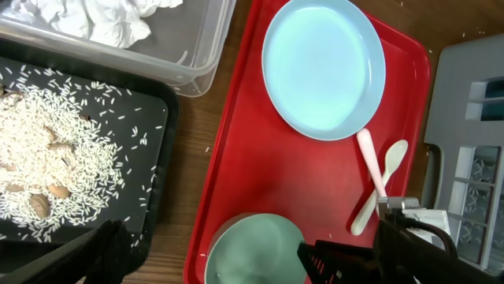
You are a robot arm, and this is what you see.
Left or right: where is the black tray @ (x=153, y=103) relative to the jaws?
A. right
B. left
B.

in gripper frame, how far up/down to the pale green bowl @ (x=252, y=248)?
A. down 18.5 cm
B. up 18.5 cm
A.

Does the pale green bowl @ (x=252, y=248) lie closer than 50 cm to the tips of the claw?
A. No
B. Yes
B.

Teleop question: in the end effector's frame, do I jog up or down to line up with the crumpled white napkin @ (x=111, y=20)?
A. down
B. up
B.

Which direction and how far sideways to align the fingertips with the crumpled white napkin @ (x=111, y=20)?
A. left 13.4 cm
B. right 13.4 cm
A.

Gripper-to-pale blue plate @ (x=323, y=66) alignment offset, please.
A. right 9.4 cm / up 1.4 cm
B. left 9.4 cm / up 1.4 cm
A.

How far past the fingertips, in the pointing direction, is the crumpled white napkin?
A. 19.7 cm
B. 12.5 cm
A.

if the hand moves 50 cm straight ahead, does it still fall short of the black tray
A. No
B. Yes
A.

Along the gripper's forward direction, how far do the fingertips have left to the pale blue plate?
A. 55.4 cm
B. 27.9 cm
B.

